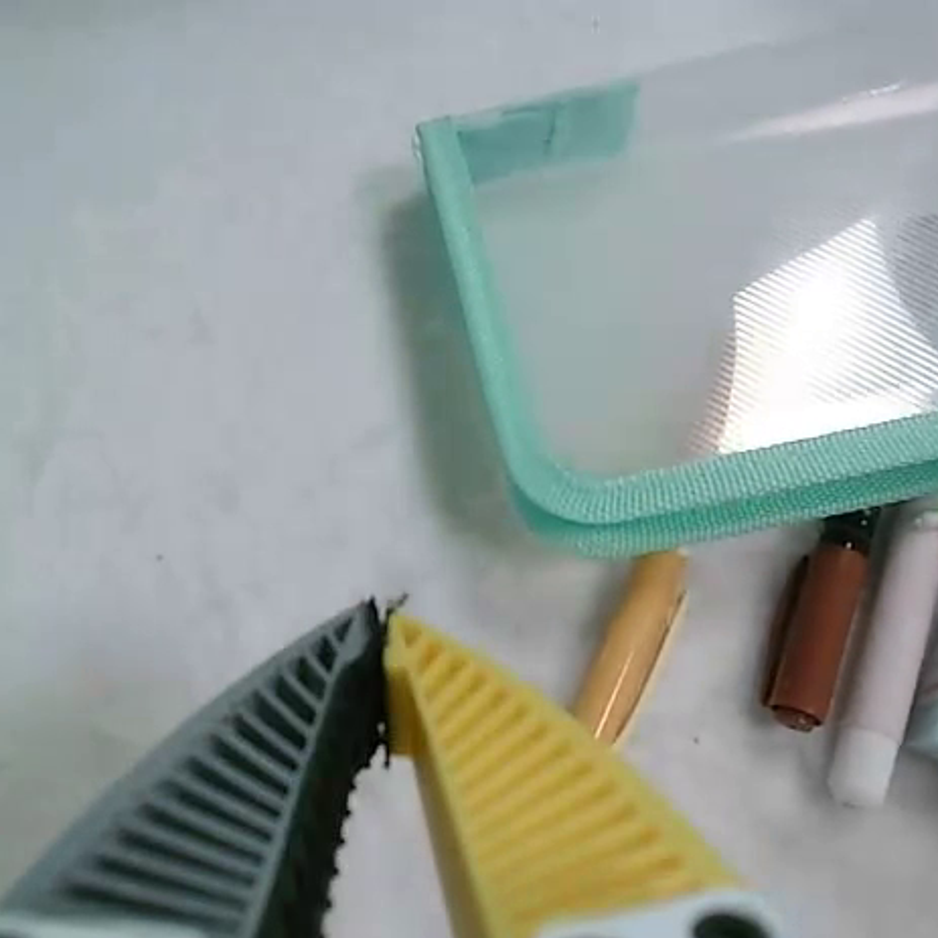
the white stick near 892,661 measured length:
0.07 m
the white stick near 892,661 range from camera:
0.20 m
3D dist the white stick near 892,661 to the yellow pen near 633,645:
0.05 m
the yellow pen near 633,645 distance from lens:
0.21 m
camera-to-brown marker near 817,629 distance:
0.20 m
